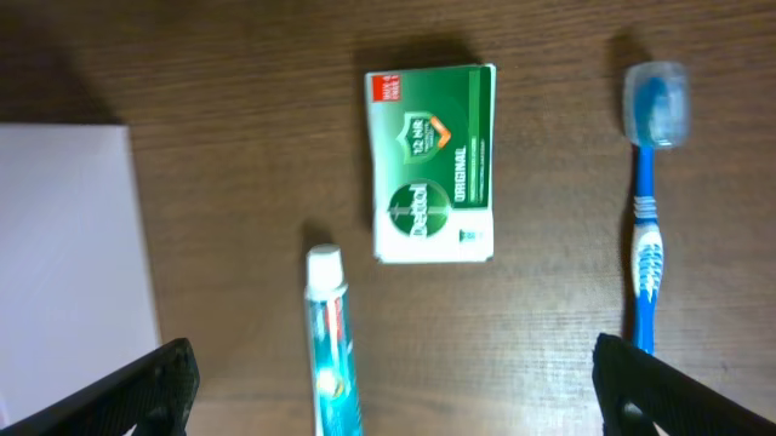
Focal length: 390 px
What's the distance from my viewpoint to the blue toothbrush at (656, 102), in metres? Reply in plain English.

The camera sees the blue toothbrush at (656, 102) at a depth of 0.169 m.

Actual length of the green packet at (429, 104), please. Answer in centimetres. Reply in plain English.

A ruler laid along the green packet at (429, 104) would read about 8.7 cm.

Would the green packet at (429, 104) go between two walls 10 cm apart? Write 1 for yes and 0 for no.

1

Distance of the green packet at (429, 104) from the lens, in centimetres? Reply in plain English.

The green packet at (429, 104) is at a depth of 17.1 cm.

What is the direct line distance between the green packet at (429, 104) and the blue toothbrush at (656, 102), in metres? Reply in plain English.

The segment joining the green packet at (429, 104) and the blue toothbrush at (656, 102) has a length of 0.098 m.

